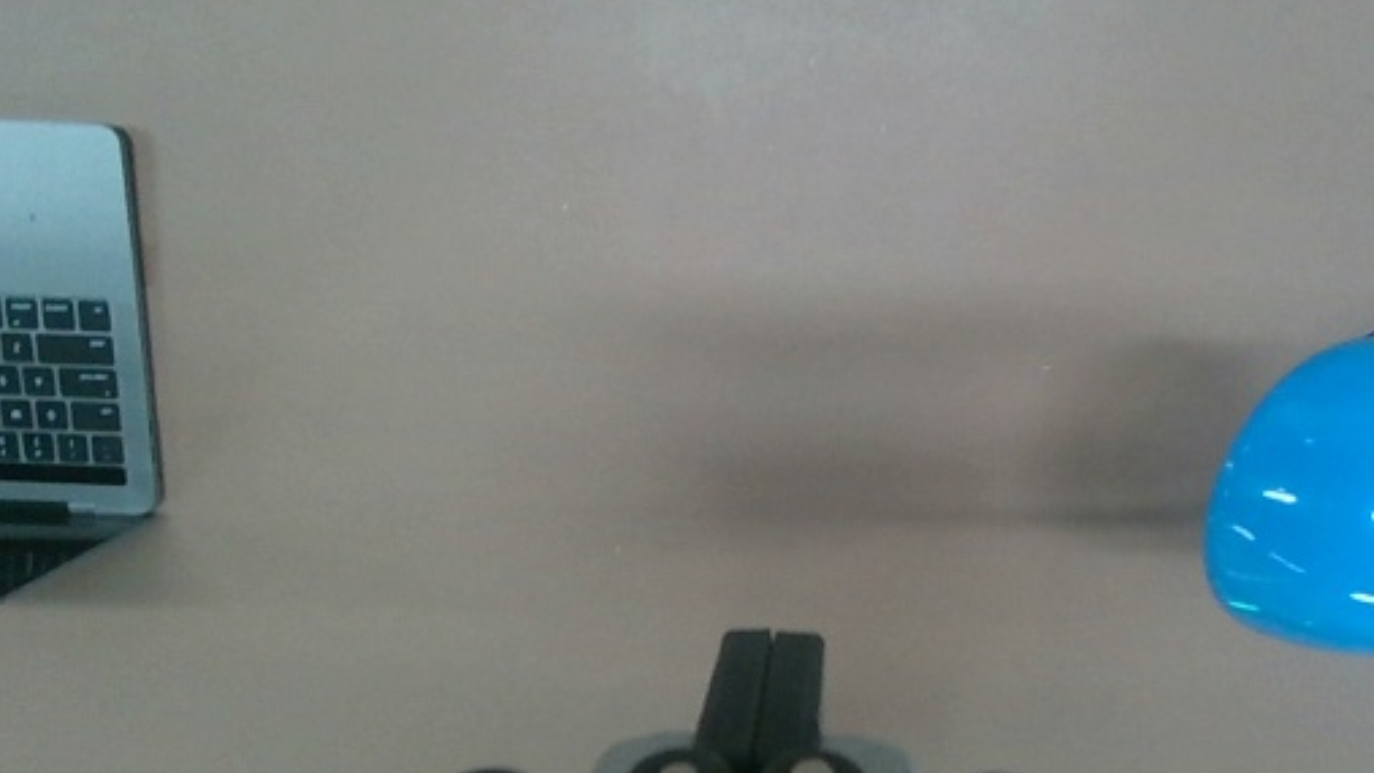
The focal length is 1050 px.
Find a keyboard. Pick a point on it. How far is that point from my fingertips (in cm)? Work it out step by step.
Where the fingertips would meet: pixel (777, 698), depth ≈ 16.4 cm
Keyboard: pixel (47, 419), depth ≈ 56.2 cm
Forward = object depth − fingertip depth = 56.2 − 16.4 = 39.8 cm
Right of the fingertips ≈ -42.2 cm
Down from the fingertips ≈ -0.4 cm
Straight-line distance = √(forward² + right² + down²) = √(39.8² + (-42.2)² + (-0.4)²) = 58.0 cm
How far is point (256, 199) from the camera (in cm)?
54.9
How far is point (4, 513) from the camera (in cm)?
57.1
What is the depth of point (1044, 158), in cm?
54.7
